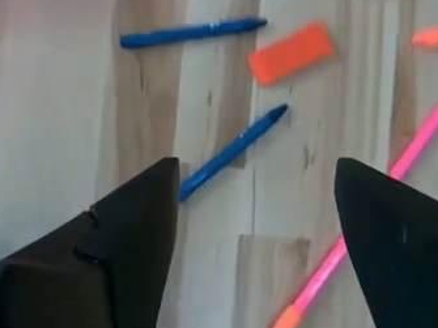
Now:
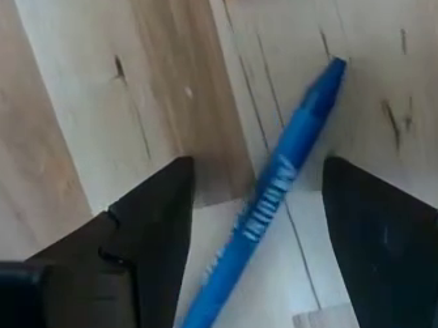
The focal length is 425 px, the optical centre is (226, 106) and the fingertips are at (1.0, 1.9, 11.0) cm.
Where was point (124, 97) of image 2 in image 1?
[207, 113]
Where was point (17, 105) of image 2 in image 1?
[163, 97]
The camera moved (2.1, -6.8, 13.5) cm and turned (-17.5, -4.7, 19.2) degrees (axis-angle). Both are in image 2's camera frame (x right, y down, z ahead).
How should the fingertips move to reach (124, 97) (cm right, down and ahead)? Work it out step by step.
Same point in image 1: (207, 113)
Lens distortion: small
Corrected for the turn = (207, 113) rotated by (17.5, 4.7, -19.2) degrees = (223, -18)
Disparity in y = -18 - 97 = -115 px
Pixels from centre = -18 - 106 = -124 px
Depth = (focal length * move down - pixels from centre * move ahead) / disparity = (425 * (-6.8) - (-124) * 13.5) / (-115) = (-2890 - (-1674)) / (-115) = -1216 / (-115) = 10.6 cm
Right of the camera = (x - centre x) * depth / focal length = (124 - 226) * 10.6 / 425 = -2.5 cm
Down from the camera = (y - centre y) * depth / focal length = (97 - 106) * 10.6 / 425 = -0.2 cm
Offset = (right, down, depth) - fingertips = (-2.5, -0.2, 10.6) - (1.0, 1.9, 11.0) = (-3.5, -2.1, -0.4) cm
Would closing now pinch that exact spot? no
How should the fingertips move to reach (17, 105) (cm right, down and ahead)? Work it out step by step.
Same point in image 1: (163, 97)
Lens distortion: small
Corrected for the turn = (163, 97) rotated by (17.5, 4.7, -19.2) degrees = (174, -18)
Disparity in x = 174 - 17 = 157 px
Pixels from centre = 174 - 226 = -52 px
Depth = (focal length * move right - pixels from centre * move ahead) / disparity = (425 * 2.1 - (-52) * 13.5) / 157 = (892.5 - (-702)) / 157 = 1594.5 / 157 = 10.2 cm
Right of the camera = (x - centre x) * depth / focal length = (17 - 226) * 10.2 / 425 = -5.0 cm
Down from the camera = (y - centre y) * depth / focal length = (105 - 106) * 10.2 / 425 = 0.0 cm
Offset = (right, down, depth) - fingertips = (-5.0, 0.0, 10.2) - (1.0, 1.9, 11.0) = (-6.0, -1.9, -0.8) cm
Would closing now pinch that exact spot? no
